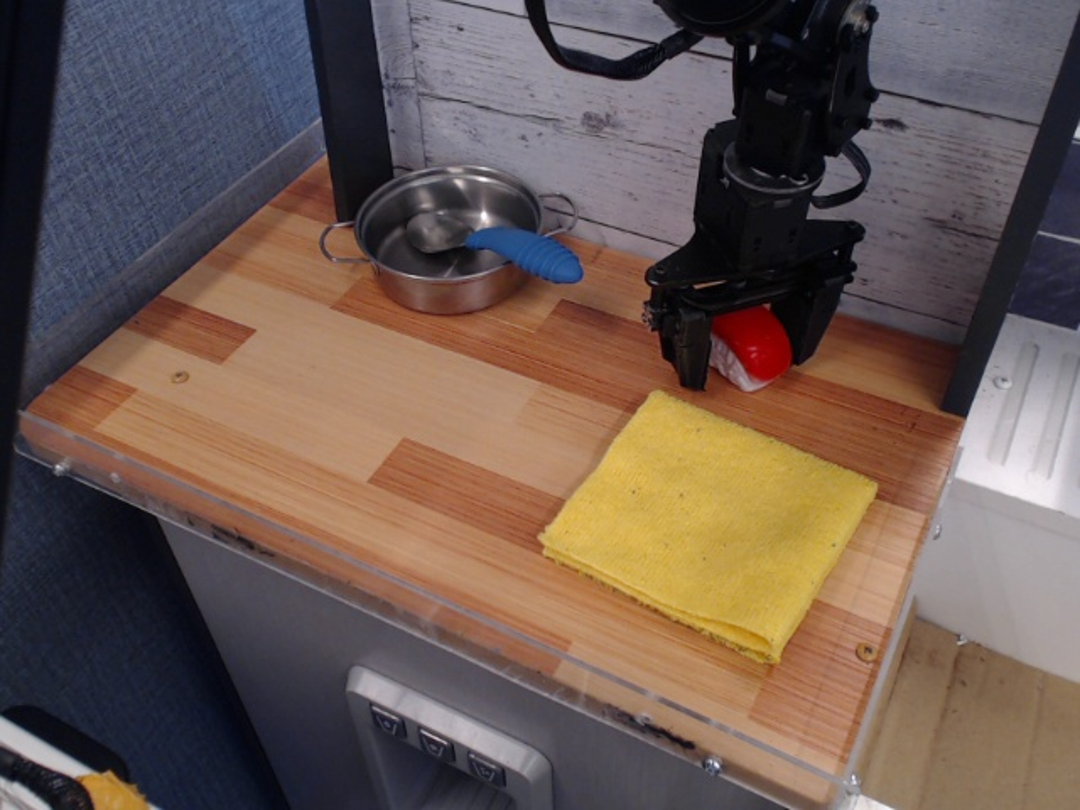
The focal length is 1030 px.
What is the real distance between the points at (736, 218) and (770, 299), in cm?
5.2
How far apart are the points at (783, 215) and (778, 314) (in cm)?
8.6
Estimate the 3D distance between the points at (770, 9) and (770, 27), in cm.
3.6
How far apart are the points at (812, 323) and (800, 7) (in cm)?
16.7
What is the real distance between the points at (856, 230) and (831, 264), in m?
0.018
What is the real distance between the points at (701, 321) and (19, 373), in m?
0.321
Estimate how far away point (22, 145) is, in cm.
14.4
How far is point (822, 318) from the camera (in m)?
0.468
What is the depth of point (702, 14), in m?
0.301
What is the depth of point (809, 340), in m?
0.478
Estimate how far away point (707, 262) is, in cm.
43.8
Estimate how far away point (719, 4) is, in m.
0.298
